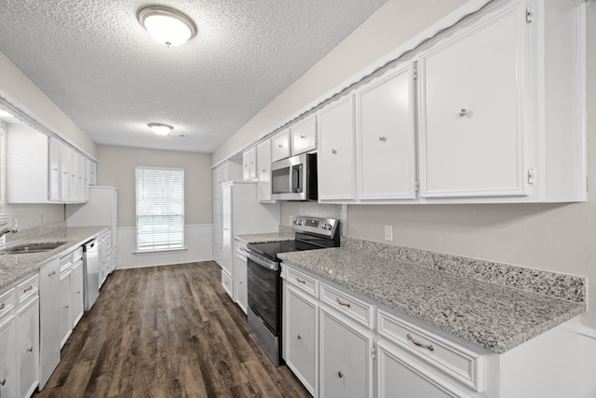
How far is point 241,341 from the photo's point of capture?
110 inches

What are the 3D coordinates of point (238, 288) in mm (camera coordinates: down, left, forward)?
(1144, 757, 3619)

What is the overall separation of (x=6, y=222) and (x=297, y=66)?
131 inches

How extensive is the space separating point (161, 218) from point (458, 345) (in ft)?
21.3

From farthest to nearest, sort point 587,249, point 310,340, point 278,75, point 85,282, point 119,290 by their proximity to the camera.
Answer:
point 119,290 > point 85,282 > point 278,75 > point 310,340 > point 587,249

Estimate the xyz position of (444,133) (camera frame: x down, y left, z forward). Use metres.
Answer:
(-0.32, -0.71, 1.37)

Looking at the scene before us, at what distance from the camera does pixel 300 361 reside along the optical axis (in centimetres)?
207

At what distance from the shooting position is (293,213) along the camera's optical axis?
3607mm

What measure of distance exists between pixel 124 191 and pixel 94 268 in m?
2.81

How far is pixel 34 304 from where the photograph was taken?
203 centimetres

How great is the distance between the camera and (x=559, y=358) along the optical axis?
112cm

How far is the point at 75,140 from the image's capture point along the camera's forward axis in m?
4.44

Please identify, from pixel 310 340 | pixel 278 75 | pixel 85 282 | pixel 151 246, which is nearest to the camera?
pixel 310 340

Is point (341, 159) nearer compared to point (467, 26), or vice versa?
point (467, 26)

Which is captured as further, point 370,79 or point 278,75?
point 278,75

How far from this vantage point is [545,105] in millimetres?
1069

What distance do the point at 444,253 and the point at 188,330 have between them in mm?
2689

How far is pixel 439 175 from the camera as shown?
1409 mm

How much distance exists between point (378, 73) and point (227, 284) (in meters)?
3.45

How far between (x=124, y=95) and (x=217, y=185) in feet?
10.5

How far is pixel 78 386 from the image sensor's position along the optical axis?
2.13m

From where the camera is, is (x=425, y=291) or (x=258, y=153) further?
(x=258, y=153)

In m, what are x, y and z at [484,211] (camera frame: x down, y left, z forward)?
(0.06, -1.00, 1.52)
